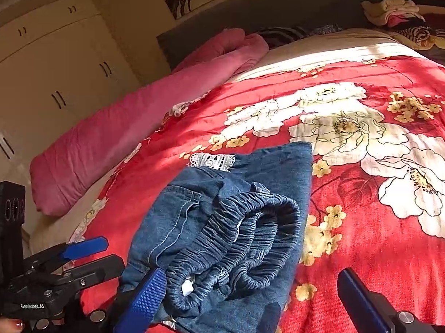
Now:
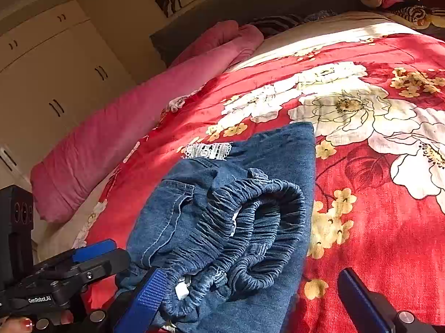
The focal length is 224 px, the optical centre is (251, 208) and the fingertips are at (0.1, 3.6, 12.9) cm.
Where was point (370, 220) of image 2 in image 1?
[356, 235]
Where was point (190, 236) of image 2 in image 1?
[196, 239]
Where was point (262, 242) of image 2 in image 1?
[261, 249]
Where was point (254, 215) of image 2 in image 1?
[255, 224]
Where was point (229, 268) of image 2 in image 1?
[231, 270]
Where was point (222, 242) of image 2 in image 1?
[227, 246]
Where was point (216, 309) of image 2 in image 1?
[216, 306]
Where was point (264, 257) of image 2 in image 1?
[262, 262]
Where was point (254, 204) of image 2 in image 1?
[256, 214]
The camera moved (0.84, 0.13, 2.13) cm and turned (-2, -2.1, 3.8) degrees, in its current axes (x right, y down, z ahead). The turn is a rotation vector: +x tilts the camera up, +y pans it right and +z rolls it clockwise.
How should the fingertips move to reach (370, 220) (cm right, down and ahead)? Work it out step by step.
In image 1: (356, 235)
Lens distortion: too large to triangulate
Estimated depth ≈ 15.0 cm
Right of the camera ≈ 8.8 cm
Down from the camera ≈ 0.9 cm
Offset = (right, down, depth) - fingertips = (8.8, 0.9, 15.0) - (0.1, 3.6, 12.9) = (8.7, -2.7, 2.1) cm
Between the fingers? no
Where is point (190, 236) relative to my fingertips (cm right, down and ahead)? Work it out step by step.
In image 1: (196, 239)
Lens distortion: small
Corrected for the turn = (196, 239) rotated by (2, 2.1, -3.8) degrees = (207, 234)
Disparity in x = 207 - 190 = 17 px
Pixels from centre = 207 - 251 = -44 px
Depth = (focal length * move right - pixels from centre * move ahead) / disparity = (224 * 0.84 - (-44) * 2.13) / 17 = (188.16 - (-93.72)) / 17 = 281.88 / 17 = 16.6 cm
Right of the camera ≈ -4.7 cm
Down from the camera ≈ 2.1 cm
Offset = (right, down, depth) - fingertips = (-4.7, 2.1, 16.6) - (0.1, 3.6, 12.9) = (-4.8, -1.5, 3.7) cm
Between the fingers? no
